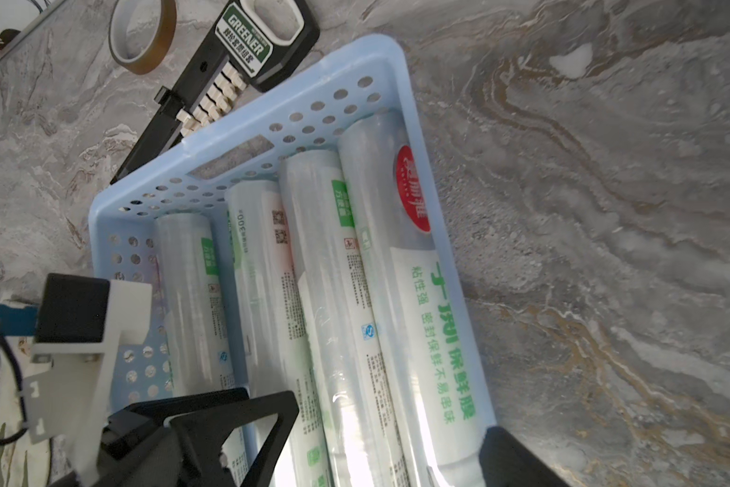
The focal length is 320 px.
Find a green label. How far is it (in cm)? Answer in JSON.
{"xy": [346, 218], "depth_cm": 20.9}
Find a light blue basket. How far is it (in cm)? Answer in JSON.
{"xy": [302, 114], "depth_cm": 18.7}
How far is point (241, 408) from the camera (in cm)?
18.1
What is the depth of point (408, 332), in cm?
17.5
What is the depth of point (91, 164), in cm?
39.6
